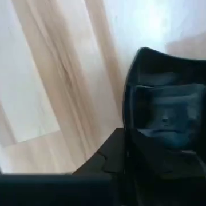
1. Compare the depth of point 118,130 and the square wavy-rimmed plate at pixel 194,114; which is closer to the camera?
Point 118,130.
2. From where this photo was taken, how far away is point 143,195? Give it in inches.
3.0 in.
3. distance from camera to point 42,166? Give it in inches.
5.5 in.
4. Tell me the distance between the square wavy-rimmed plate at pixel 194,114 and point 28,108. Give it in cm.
11.5 cm.
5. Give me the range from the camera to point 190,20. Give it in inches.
4.7 in.
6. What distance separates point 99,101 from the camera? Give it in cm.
13.0 cm.
